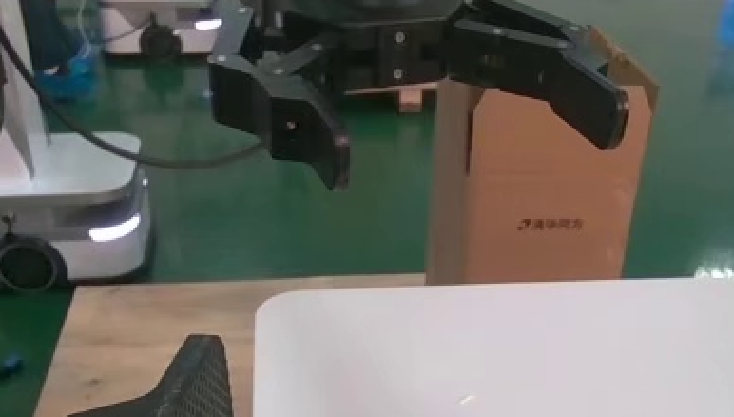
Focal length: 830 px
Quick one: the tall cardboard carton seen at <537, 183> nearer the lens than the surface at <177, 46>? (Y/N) Y
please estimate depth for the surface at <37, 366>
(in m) About 1.959 metres from the camera.
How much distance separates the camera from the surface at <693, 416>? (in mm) Roughly 704 millimetres.
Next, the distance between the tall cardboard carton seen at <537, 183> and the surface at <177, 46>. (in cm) Close to 314.1 centimetres.
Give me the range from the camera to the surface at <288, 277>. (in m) The depth is 2.362 metres.
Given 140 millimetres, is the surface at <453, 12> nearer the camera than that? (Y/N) N
